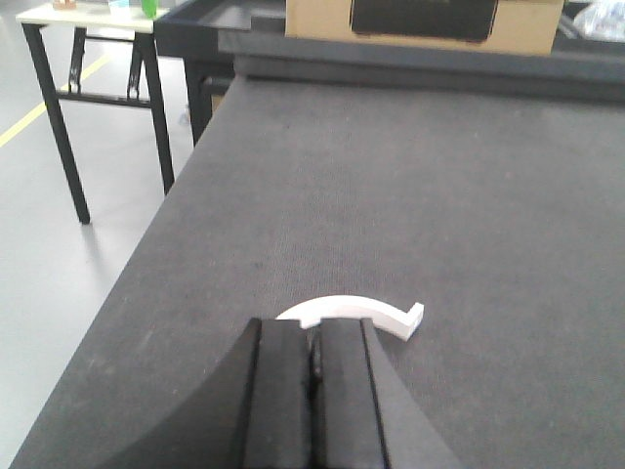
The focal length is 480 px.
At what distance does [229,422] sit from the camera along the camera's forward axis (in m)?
0.076

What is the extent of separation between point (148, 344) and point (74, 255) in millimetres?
1451

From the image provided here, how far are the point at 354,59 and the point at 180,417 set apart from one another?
2.937 ft

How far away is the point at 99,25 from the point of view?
1.373 m

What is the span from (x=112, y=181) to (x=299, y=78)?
4.674 feet

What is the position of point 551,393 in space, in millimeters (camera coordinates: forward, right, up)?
(369, 193, -137)

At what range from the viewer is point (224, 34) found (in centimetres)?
93.1

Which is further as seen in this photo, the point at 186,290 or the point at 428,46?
the point at 428,46

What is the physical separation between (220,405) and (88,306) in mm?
1597

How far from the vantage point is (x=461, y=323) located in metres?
0.425

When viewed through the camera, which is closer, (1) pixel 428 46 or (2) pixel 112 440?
(2) pixel 112 440

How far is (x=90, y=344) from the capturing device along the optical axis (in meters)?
0.421

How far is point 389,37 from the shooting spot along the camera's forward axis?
35.52 inches

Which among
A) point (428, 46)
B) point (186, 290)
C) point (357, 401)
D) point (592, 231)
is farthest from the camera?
point (428, 46)

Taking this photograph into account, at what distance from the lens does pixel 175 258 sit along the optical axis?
1.675 ft

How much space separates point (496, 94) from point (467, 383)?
0.685 m

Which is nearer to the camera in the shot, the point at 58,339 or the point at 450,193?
the point at 450,193

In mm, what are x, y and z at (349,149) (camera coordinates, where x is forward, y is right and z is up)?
(709, 73, 98)

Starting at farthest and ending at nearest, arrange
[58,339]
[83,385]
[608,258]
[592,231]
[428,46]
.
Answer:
[58,339]
[428,46]
[592,231]
[608,258]
[83,385]

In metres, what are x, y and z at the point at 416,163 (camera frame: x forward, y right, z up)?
(0.677, 0.165, 0.073)

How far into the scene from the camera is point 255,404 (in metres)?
0.082

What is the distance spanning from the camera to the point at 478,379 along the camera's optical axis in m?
0.378

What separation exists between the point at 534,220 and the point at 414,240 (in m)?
0.159
